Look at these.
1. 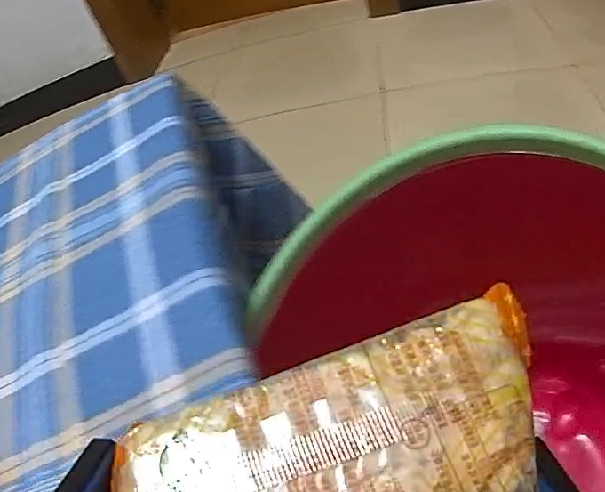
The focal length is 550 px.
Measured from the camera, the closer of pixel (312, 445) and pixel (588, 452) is pixel (312, 445).
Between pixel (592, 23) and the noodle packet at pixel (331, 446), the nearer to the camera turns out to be the noodle packet at pixel (331, 446).
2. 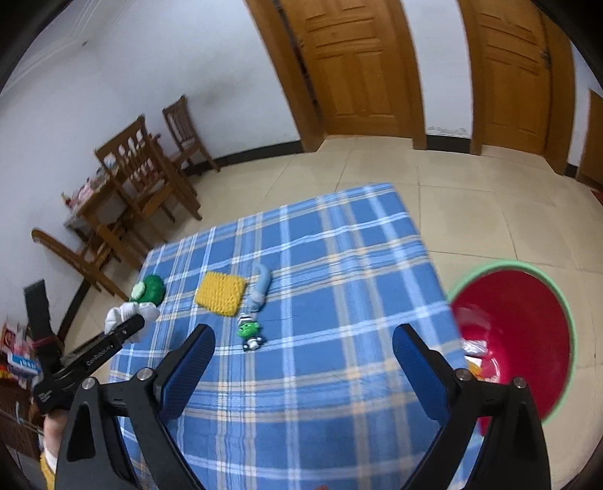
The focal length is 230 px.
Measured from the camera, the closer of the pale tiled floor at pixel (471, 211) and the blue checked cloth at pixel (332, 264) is the blue checked cloth.
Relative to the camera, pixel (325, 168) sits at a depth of 61.4 inches.
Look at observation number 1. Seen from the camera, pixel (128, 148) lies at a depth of 13.5 inches.
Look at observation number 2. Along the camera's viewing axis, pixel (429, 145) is 52.9 inches out.
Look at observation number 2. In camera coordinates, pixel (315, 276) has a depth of 11.8 inches.
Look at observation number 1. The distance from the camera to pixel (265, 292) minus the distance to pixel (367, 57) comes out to -47.8 inches.
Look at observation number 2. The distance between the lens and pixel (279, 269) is 12.9 inches.
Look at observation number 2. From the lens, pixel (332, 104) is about 64.3 inches away.
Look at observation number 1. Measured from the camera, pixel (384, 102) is 51.1 inches away.
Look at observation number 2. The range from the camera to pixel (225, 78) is 53.9 inches.
